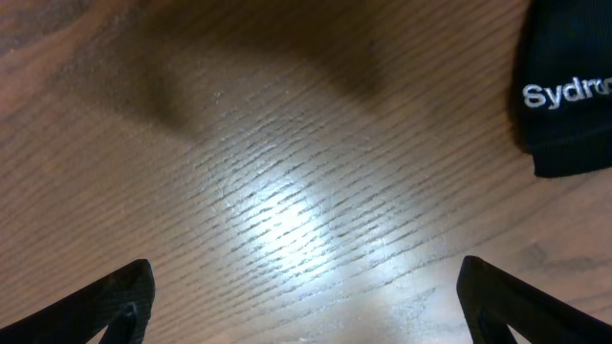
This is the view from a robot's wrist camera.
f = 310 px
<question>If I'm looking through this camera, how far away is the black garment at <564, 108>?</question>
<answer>12.2 cm.</answer>
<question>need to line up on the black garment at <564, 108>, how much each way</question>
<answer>10.4 cm to the right / 4.3 cm up.</answer>
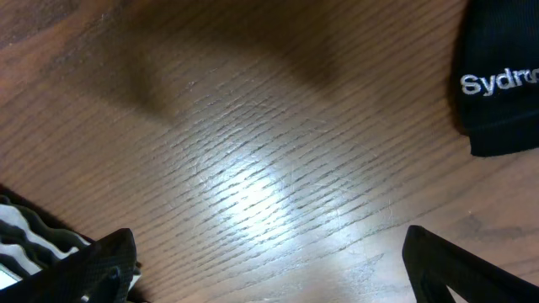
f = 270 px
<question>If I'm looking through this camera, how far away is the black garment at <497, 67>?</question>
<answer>11.8 cm.</answer>
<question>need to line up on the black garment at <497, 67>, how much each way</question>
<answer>10.0 cm to the right / 5.5 cm up.</answer>
